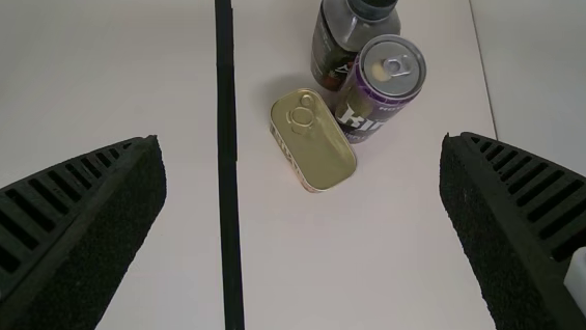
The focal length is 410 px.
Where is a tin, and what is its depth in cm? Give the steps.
Position in the image: (312, 141)
Endpoints: (285, 96), (337, 183)
Size in pixels = sqrt((337 - 285)**2 + (183 - 96)**2) = 101 px
Actual size ~ 9.9 cm
Distance from the camera = focal length * actual size / size in pixels = 410 * 9.9 / 101 = 40.2 cm
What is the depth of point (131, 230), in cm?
8.9
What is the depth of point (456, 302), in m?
0.42
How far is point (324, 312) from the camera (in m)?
0.40
